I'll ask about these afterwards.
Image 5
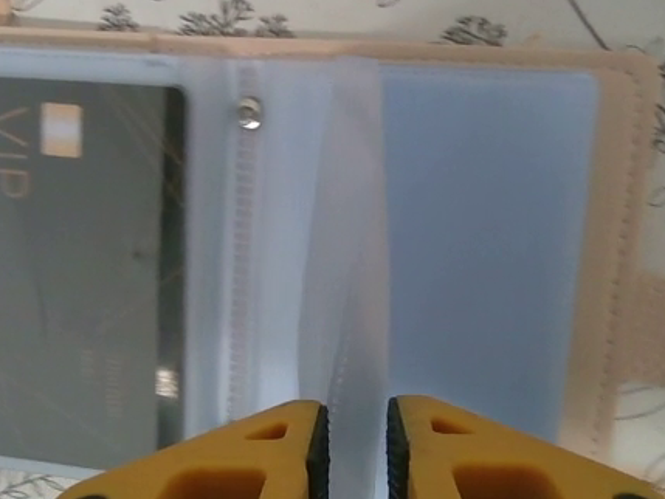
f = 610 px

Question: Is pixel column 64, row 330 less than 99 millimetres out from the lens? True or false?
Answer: false

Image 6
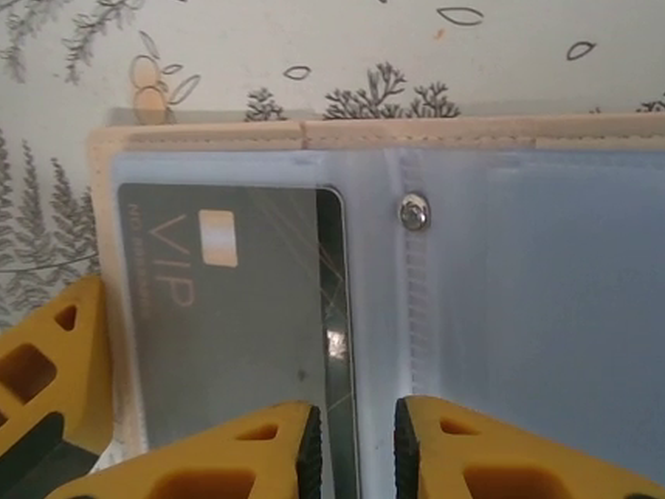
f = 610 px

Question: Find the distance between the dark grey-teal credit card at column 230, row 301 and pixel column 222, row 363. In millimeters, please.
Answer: 14

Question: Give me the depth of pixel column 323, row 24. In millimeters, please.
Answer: 108

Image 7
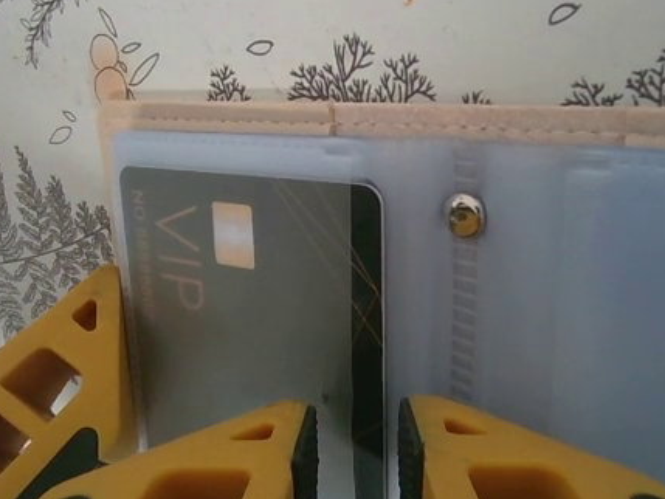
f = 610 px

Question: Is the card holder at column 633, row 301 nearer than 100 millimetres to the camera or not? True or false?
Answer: true

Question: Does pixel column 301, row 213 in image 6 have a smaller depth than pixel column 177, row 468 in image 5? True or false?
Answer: false

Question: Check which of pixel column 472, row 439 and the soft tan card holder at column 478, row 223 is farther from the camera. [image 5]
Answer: soft tan card holder at column 478, row 223

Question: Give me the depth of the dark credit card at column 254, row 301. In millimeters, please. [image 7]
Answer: 112

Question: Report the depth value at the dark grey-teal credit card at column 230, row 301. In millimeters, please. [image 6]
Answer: 124

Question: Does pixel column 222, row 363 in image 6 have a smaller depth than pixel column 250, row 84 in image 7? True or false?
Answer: false

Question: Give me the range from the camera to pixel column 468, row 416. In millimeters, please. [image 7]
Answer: 83

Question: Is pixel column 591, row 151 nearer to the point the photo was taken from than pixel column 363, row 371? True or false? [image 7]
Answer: true

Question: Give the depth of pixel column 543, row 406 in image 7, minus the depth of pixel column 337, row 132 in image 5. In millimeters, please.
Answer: -33

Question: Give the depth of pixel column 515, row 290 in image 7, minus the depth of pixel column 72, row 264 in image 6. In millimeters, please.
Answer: -81

